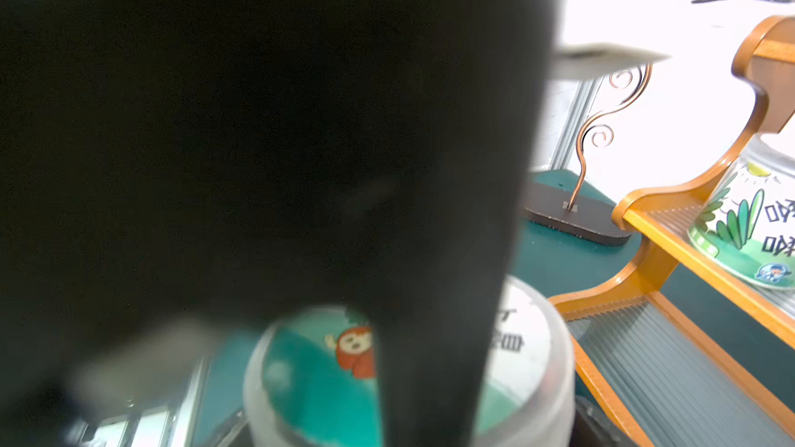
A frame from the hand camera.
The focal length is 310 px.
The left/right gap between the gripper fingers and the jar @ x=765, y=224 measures 10.5 inches right.
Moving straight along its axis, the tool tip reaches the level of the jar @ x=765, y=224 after 6.0 inches.
